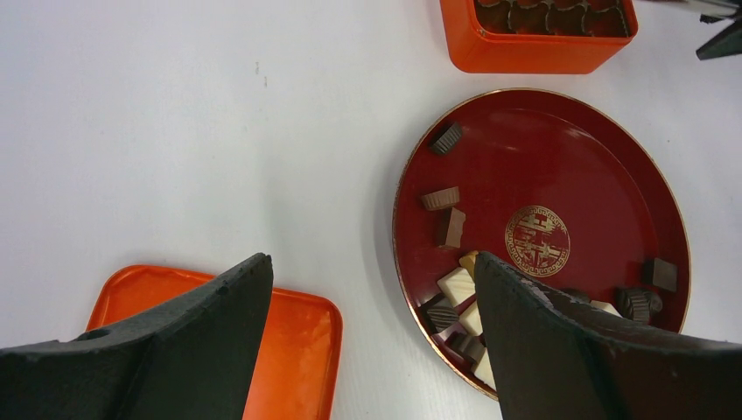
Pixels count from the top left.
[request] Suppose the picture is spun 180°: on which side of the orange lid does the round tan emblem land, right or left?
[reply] Left
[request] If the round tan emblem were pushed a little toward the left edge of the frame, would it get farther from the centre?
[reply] No
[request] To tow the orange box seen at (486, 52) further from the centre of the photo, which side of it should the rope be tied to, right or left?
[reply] Right
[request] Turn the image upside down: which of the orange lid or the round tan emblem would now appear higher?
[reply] The orange lid
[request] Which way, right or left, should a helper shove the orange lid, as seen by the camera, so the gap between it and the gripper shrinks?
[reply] Right
